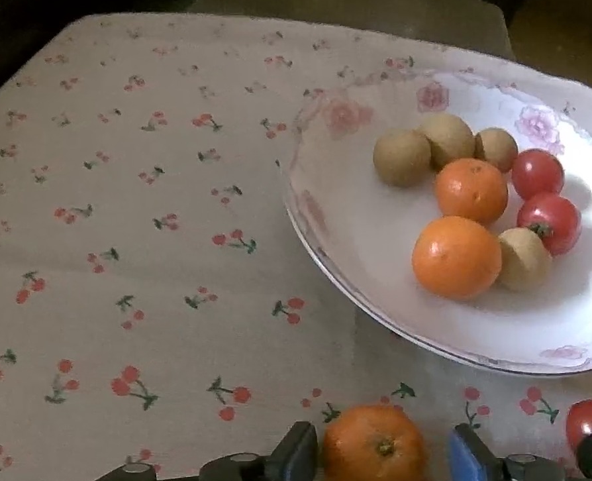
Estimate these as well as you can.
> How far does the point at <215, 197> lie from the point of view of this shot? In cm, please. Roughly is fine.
23 cm
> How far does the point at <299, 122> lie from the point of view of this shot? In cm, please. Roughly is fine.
22 cm
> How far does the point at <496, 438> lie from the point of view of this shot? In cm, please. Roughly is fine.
16 cm
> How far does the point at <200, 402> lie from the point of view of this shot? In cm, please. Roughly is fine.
17 cm
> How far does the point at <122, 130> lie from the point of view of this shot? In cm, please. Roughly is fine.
26 cm
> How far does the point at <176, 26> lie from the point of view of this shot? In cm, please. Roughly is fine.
34 cm
